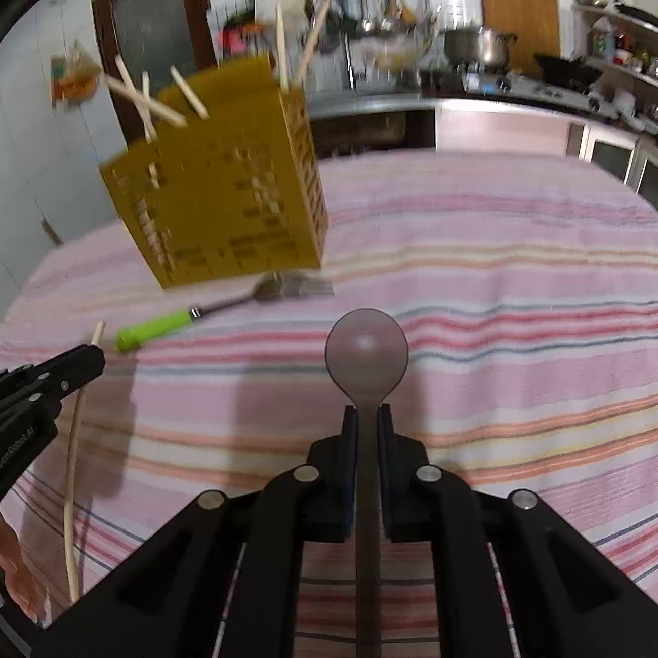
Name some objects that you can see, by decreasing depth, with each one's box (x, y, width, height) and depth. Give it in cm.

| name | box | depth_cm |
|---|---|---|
| gas stove | [462, 71, 157, 49] | 68.9 |
| yellow plastic basket | [100, 58, 227, 230] | 16.3 |
| wooden chopstick | [170, 65, 39, 54] | 15.7 |

